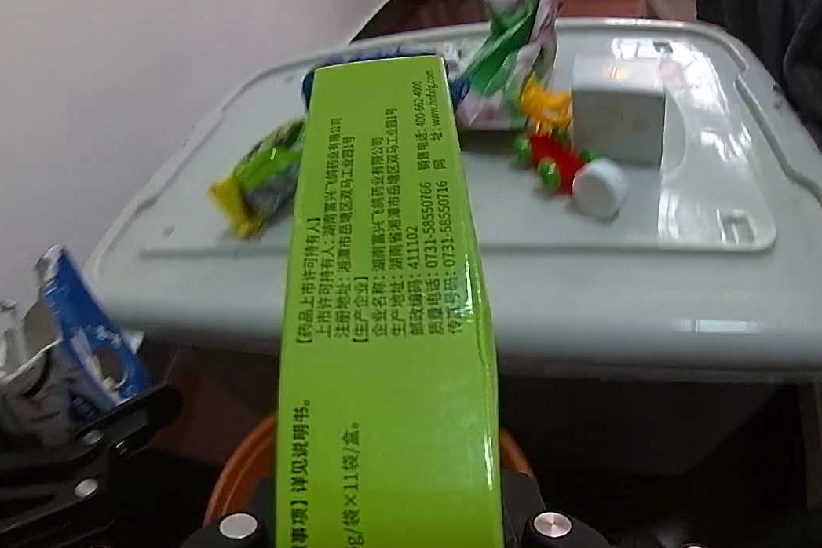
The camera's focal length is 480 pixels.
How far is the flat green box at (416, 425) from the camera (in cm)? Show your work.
Physical size ≈ 3.1 cm
Edge pixels: (277, 431), (498, 423)
Size in the image = √((498 − 277)² + (431 − 423)²) = 221 px
Depth = focal length × physical size ÷ size in the image = 480 × 3.1 ÷ 221 = 6.7 cm
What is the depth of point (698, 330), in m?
0.207
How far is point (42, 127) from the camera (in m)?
0.530
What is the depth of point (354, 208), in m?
0.080
